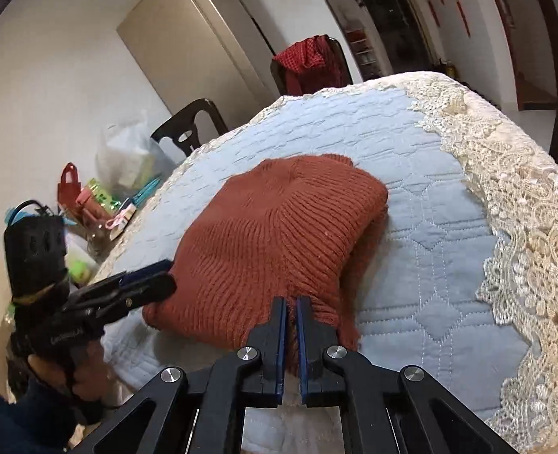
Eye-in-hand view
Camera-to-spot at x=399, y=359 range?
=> The image puts the spot at x=399, y=359 at a depth of 0.100 m.
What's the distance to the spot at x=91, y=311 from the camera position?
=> The spot at x=91, y=311 appears at a camera distance of 0.122 m.
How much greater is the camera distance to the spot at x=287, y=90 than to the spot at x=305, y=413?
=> Subtracting the depth of the spot at x=305, y=413 from that of the spot at x=287, y=90 gives 0.994 m.
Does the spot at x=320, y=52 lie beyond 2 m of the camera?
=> Nope
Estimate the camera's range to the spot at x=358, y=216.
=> Measured from the camera, the spot at x=358, y=216 is 0.142 m away.
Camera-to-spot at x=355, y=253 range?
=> The distance between the lens and the spot at x=355, y=253 is 0.152 m.
